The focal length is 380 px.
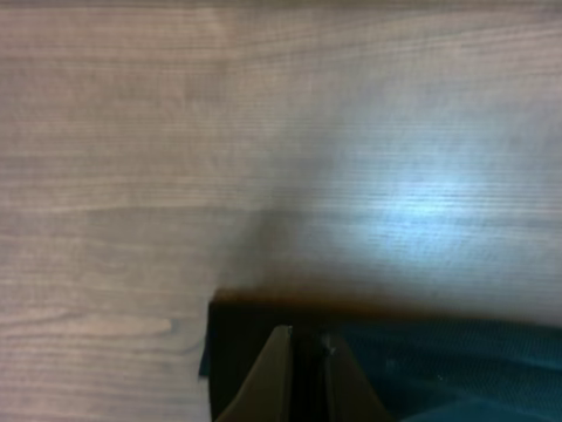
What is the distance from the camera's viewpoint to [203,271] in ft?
0.998

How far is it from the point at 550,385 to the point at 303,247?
209 millimetres

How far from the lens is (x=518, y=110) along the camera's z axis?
27.8 cm

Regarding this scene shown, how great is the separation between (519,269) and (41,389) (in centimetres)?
38.5

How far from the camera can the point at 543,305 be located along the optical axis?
0.267 metres

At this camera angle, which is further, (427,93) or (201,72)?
(201,72)

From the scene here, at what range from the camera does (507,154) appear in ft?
0.909

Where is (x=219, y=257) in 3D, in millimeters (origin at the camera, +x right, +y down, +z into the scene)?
(-47, 36, 303)

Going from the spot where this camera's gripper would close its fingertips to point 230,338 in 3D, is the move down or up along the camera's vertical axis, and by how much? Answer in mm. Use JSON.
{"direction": "down", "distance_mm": 64}

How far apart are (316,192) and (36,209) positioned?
229mm

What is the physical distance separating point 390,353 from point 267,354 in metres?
0.231

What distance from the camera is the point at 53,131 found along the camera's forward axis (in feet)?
1.078

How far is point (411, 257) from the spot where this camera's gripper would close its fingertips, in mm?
209

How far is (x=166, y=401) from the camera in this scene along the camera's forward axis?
302 mm

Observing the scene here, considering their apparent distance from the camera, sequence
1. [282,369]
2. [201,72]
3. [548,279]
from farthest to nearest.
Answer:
[201,72] > [548,279] > [282,369]

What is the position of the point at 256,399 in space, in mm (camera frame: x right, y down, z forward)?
(-4, 31, 63)

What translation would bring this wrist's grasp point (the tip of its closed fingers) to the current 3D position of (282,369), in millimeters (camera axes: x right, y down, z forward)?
(-7, -4, -24)

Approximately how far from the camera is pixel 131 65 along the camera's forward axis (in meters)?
0.323

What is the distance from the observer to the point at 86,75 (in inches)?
12.90

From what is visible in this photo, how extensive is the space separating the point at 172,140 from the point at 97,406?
0.218 m

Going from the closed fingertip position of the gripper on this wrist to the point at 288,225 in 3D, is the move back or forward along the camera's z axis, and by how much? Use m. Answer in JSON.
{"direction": "forward", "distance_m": 0.202}

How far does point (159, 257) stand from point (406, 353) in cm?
20.4

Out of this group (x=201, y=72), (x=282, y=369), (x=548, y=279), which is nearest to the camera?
(x=282, y=369)

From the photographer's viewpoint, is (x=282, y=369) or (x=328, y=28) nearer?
(x=282, y=369)

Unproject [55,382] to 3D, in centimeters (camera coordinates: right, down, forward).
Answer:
(-17.8, 13.6, 31.5)

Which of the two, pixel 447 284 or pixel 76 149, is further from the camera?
pixel 76 149

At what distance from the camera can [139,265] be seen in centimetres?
31.1
